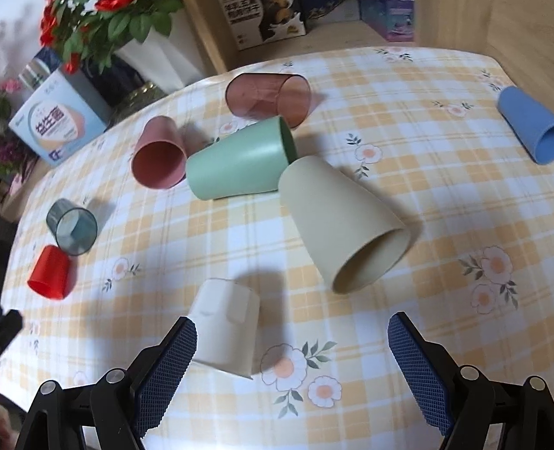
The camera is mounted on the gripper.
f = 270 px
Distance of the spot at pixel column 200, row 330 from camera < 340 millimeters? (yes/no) yes
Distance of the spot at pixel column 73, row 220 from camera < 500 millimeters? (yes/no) yes
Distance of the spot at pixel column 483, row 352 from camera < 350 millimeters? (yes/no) yes
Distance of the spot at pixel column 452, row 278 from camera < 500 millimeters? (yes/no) yes
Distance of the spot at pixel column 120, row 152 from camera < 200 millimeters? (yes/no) no
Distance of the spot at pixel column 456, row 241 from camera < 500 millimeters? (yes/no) yes
